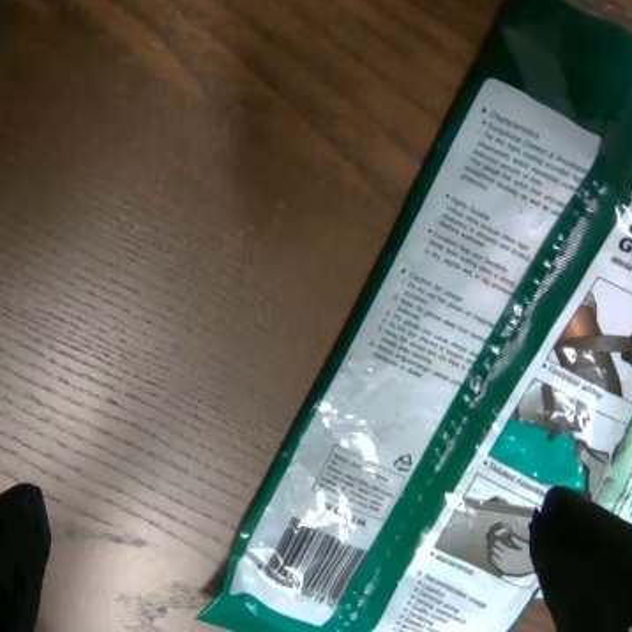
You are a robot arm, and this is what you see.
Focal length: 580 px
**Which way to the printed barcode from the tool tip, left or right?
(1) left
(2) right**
2

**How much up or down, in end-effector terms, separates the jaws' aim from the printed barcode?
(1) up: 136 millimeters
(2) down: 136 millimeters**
2

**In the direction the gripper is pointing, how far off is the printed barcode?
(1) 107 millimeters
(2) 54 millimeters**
1

